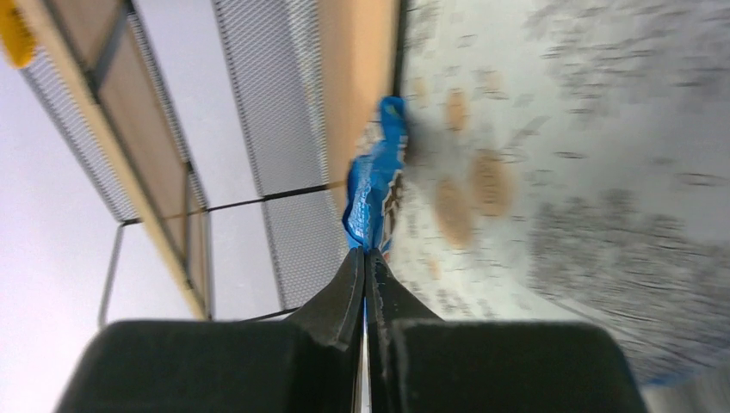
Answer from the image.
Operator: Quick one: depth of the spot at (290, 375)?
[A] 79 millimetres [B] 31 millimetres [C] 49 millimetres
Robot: [B] 31 millimetres
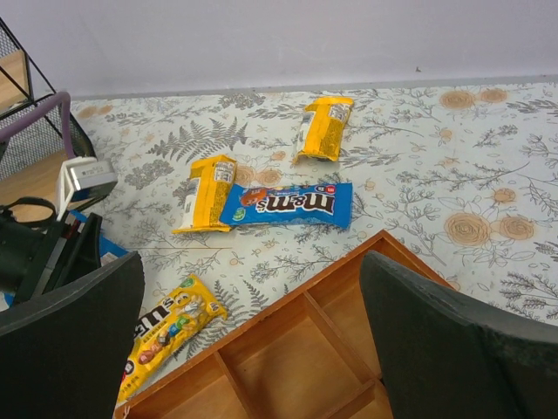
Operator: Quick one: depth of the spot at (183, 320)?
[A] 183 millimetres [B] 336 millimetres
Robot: [B] 336 millimetres
